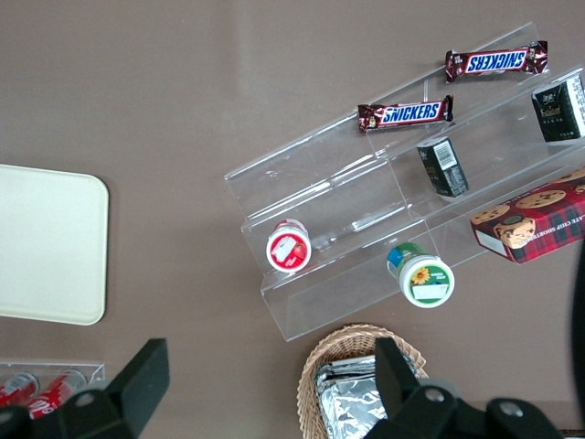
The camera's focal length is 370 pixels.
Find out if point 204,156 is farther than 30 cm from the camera Yes
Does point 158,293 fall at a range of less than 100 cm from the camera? Yes
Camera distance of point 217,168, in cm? 57.5 cm or so.
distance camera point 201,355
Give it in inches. Maybe 24.8 in.
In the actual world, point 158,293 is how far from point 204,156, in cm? The distance is about 24.3 cm.
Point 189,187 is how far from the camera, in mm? Close to 581 mm.
